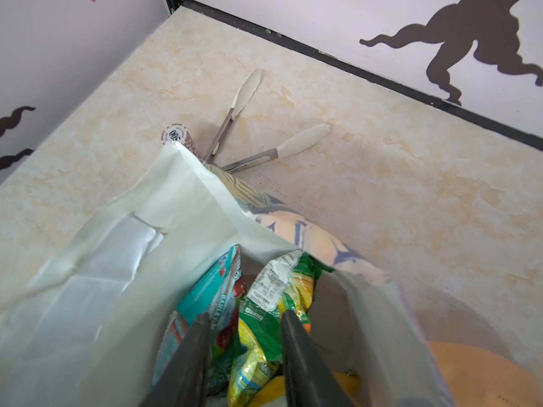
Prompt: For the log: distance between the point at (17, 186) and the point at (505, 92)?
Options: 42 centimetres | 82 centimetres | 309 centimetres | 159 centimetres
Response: 82 centimetres

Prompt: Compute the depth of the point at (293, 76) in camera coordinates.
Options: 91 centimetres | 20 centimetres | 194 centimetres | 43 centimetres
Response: 43 centimetres

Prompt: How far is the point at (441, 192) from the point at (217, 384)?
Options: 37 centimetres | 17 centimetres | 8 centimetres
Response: 37 centimetres

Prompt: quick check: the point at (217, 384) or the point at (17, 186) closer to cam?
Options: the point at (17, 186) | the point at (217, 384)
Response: the point at (217, 384)

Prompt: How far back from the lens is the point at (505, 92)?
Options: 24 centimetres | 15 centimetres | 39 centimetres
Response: 39 centimetres

